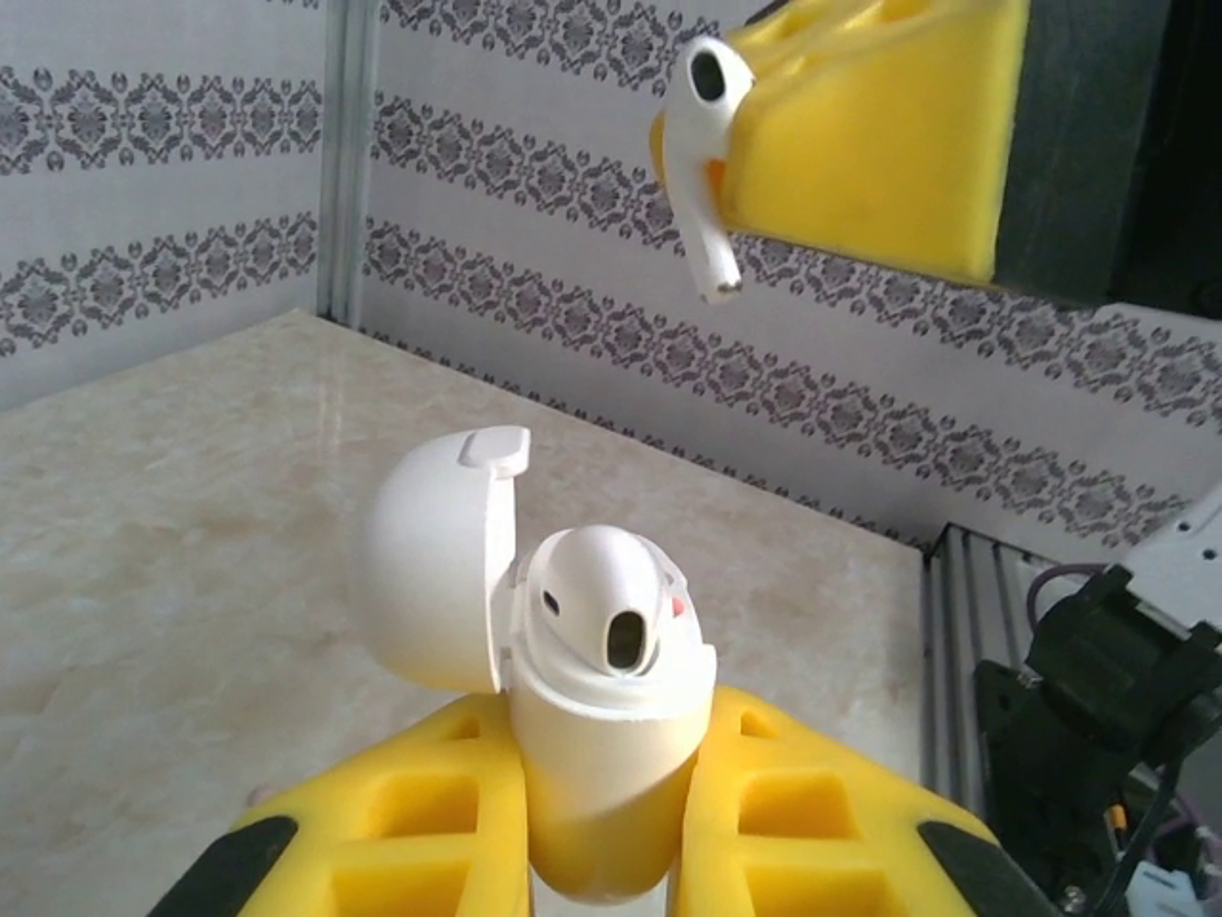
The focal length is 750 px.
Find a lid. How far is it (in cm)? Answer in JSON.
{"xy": [440, 533], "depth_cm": 6.9}
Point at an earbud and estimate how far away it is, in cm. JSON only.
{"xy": [711, 77], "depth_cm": 9.4}
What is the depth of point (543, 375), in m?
0.854
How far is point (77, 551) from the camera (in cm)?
46.6
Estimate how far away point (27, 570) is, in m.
0.444
